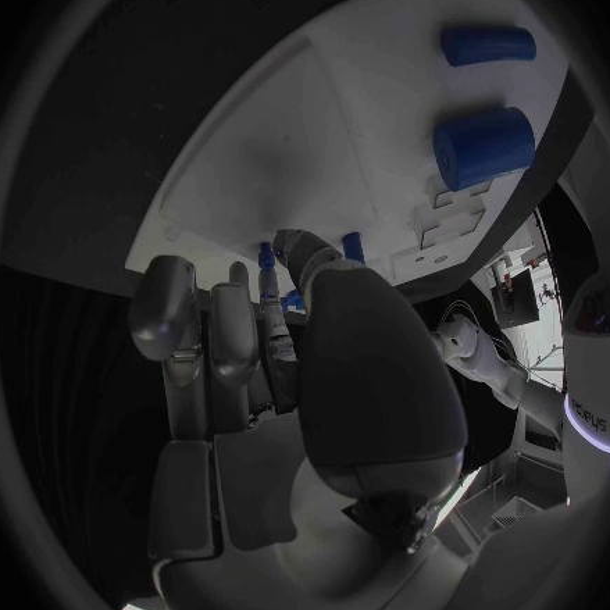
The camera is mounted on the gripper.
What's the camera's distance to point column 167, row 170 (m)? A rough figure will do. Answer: roughly 0.08 meters
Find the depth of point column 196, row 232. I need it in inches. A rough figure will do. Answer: roughly 4 inches
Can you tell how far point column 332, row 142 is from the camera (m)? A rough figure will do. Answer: roughly 0.07 meters
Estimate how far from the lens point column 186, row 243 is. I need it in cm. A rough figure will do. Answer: roughly 14 centimeters
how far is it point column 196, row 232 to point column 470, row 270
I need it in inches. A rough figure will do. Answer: roughly 22 inches
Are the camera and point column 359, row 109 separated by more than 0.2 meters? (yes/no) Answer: no
